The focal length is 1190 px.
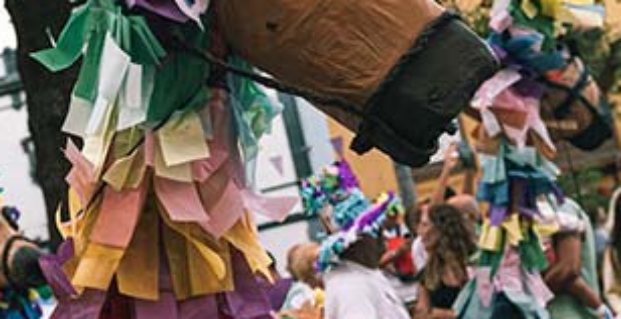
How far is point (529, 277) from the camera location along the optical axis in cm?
499

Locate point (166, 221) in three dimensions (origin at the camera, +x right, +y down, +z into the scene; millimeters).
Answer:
(-253, 108, 2081)

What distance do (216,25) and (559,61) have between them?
2.79 meters

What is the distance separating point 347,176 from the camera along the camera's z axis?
5.90 metres

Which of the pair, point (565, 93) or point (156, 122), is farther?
point (565, 93)

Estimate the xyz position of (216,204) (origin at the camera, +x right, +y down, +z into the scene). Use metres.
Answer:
(-0.17, 0.08, 2.12)

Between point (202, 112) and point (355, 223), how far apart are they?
3073mm

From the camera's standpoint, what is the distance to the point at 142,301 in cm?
205

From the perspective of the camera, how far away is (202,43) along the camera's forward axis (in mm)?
2144

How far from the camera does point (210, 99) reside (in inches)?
84.5

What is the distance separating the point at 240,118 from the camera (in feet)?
7.24

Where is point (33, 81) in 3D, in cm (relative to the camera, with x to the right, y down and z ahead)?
(-150, -42, 637)

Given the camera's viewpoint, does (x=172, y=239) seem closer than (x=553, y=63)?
Yes

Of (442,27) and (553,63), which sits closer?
(442,27)

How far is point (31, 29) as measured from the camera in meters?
6.75

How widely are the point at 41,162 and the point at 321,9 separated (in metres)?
4.66

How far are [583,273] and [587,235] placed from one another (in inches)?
7.0

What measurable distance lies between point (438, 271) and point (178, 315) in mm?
4027

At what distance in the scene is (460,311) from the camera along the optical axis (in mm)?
5117

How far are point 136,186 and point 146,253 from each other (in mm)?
119

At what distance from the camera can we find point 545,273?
534cm
